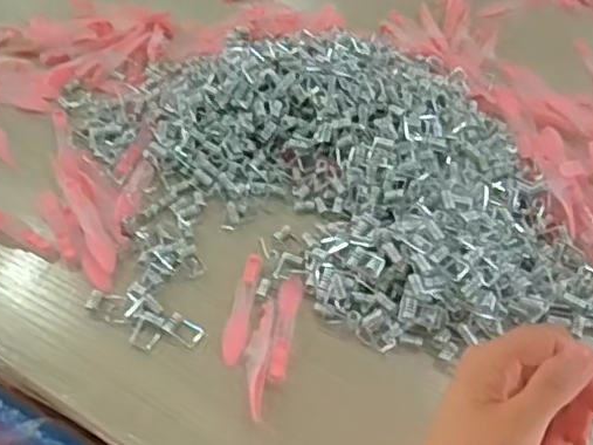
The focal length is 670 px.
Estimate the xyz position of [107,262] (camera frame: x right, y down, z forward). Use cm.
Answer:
(-12.4, 2.6, 43.7)

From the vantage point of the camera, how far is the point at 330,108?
1.603ft

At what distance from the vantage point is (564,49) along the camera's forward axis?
1.938ft

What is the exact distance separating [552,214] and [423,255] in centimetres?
11.1

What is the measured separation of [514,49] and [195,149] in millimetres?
300

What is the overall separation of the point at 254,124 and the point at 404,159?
0.114 metres

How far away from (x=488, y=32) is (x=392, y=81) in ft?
0.543

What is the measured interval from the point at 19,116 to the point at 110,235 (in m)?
0.167

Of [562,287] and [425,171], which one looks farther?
[425,171]

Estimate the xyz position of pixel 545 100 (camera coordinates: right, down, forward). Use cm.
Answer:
(20.1, -9.8, 53.4)

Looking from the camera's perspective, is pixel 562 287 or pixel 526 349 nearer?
pixel 526 349

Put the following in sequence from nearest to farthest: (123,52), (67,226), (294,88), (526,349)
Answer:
(526,349), (67,226), (294,88), (123,52)

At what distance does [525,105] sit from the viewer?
1.731 ft

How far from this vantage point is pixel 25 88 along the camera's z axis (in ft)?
1.830

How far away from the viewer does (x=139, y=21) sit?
1.973 feet

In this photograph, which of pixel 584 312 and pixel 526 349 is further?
pixel 584 312

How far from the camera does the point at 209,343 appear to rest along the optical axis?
400 mm

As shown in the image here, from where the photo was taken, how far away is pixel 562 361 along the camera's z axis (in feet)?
0.955

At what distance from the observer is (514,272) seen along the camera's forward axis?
0.405 meters

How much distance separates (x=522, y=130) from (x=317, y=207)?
173mm

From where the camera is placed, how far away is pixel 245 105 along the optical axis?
1.631ft

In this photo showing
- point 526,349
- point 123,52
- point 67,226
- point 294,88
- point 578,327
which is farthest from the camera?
point 123,52

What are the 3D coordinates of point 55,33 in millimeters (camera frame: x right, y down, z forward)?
(-212, -166, 588)
